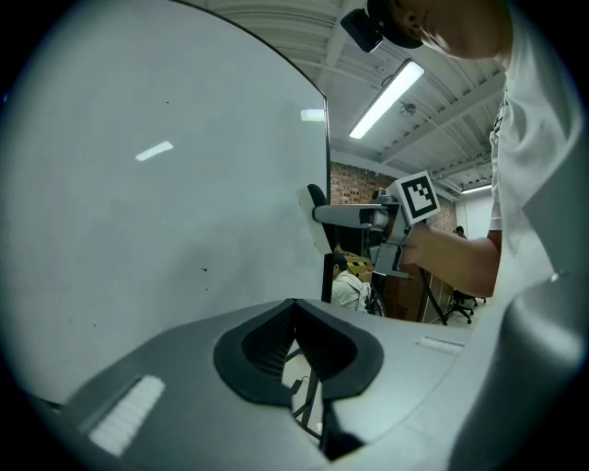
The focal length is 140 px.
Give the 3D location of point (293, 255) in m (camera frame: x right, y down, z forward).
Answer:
(-0.005, 0.047, 0.306)

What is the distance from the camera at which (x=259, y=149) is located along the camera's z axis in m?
0.24

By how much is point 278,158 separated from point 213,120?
144mm

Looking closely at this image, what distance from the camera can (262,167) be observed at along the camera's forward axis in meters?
0.25

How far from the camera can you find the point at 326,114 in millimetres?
444

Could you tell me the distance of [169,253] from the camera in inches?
5.66

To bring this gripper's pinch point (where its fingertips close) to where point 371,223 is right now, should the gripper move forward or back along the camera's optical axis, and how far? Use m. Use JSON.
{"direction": "forward", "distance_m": 0.072}

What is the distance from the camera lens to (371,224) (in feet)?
0.60

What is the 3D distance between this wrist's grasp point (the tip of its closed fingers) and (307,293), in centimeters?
26.1

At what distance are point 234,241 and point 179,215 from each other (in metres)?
0.09

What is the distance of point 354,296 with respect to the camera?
1.13 m

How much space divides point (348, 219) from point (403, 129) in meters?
3.05

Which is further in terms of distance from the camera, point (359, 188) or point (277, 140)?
point (359, 188)

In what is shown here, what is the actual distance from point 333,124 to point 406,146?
4.804ft

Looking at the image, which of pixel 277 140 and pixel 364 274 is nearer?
pixel 277 140

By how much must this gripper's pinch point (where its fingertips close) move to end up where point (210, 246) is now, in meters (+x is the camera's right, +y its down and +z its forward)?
(-0.131, -0.035, 0.074)

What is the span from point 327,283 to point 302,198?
0.30m

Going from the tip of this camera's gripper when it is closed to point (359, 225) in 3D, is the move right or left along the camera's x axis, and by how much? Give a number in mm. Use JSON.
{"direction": "right", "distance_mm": 81}

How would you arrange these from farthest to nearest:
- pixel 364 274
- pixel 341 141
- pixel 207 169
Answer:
pixel 341 141 > pixel 364 274 > pixel 207 169

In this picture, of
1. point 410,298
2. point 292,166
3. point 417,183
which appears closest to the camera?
point 417,183

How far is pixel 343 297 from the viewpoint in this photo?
3.755ft

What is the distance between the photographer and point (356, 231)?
230mm

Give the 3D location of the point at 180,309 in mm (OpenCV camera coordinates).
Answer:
(-160, 106, 148)

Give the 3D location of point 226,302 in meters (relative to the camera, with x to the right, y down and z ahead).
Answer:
(-0.110, 0.110, 0.198)

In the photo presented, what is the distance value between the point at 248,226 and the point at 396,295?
1.71 meters

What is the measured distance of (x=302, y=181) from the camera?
12.90 inches
